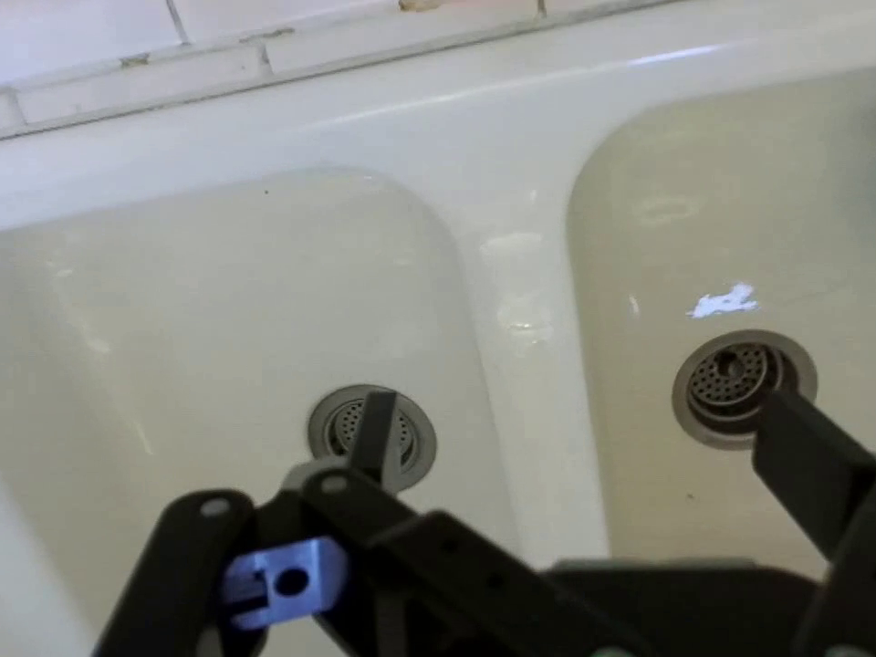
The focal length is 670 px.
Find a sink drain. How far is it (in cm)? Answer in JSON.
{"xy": [749, 363], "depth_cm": 53.0}
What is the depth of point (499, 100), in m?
0.272
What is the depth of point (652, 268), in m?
0.499
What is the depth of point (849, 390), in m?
0.528
